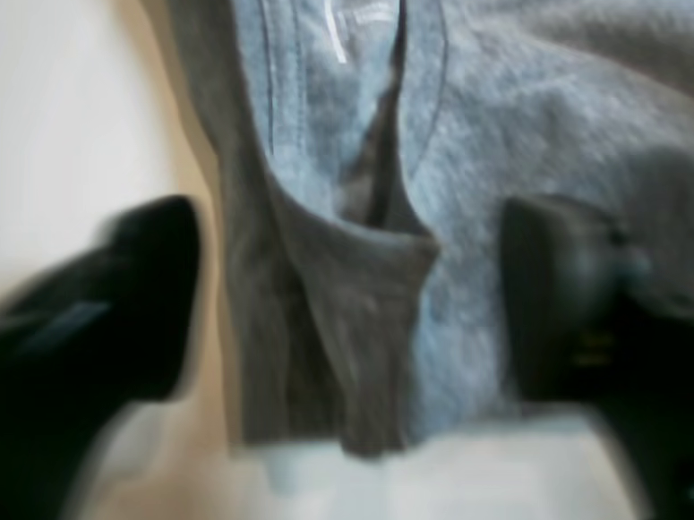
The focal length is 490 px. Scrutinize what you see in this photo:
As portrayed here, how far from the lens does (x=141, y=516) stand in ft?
0.499

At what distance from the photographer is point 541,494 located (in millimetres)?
159

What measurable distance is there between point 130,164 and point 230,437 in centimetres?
10.2

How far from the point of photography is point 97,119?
7.11 inches

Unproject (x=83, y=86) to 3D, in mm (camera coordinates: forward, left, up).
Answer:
(183, 99, 65)

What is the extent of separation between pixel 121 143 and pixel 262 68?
76 mm

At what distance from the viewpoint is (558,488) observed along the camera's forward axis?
0.160 metres

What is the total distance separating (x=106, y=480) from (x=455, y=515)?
11.1 cm

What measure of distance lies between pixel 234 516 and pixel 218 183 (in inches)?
4.34

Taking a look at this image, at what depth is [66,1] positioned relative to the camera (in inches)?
7.51

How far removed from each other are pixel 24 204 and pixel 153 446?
0.312 feet

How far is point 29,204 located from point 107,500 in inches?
4.05

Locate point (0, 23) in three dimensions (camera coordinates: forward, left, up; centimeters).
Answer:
(18.7, 13.3, 9.1)

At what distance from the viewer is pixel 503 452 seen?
0.530ft

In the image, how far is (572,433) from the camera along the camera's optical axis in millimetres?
165

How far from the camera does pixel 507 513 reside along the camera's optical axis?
157 millimetres

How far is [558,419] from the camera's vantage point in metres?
0.165

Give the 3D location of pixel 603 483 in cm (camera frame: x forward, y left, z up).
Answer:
(16.1, -8.6, -7.5)
